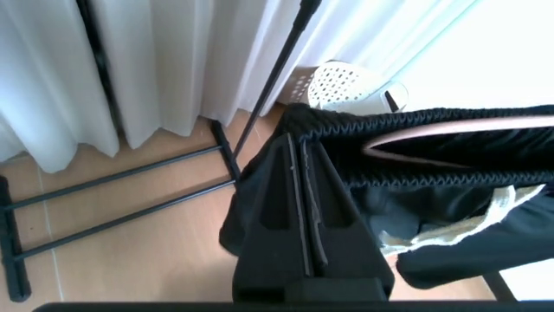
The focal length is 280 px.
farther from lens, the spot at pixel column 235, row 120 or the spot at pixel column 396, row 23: The spot at pixel column 235, row 120.
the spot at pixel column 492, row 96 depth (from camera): 46.7 inches.
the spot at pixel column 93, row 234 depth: 36.8 inches.
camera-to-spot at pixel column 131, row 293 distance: 35.3 inches.
